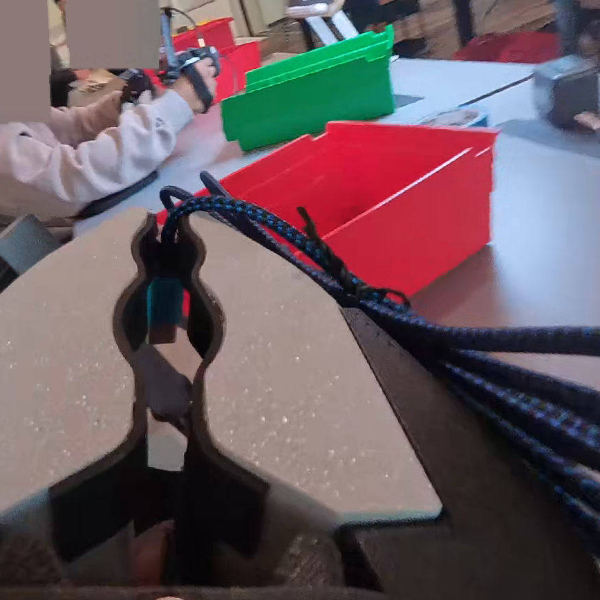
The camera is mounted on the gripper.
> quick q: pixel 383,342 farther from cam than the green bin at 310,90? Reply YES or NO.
NO.
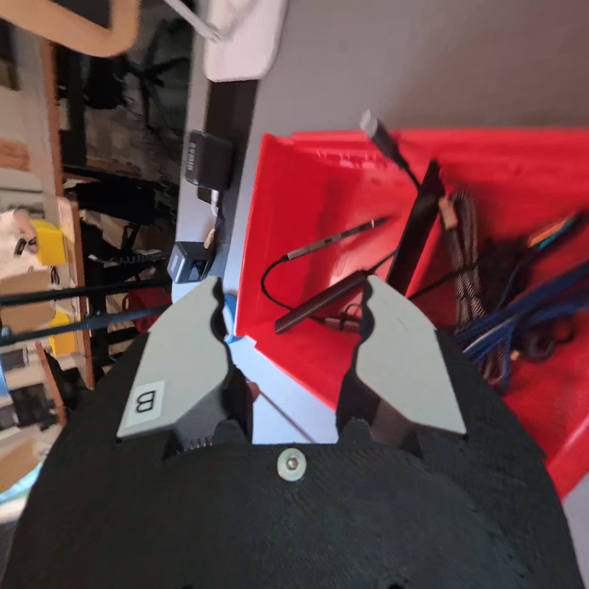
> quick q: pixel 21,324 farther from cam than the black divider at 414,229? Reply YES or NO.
YES.
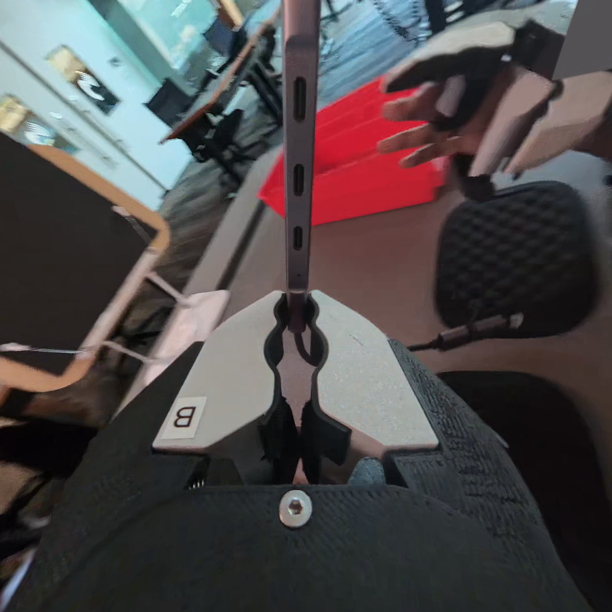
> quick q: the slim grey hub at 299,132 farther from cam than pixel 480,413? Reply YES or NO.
NO.
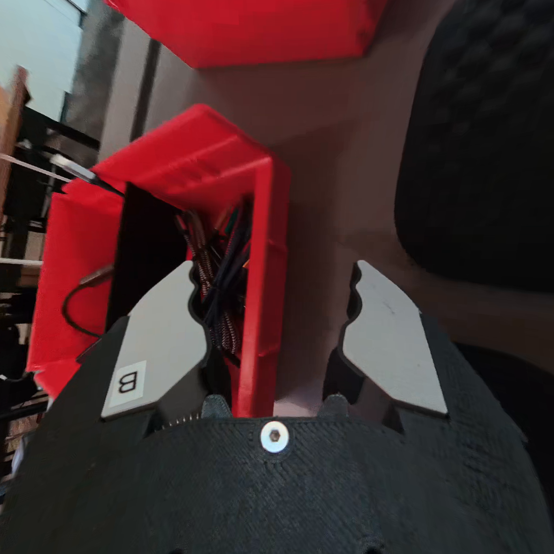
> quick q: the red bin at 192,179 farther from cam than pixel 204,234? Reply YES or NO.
NO.
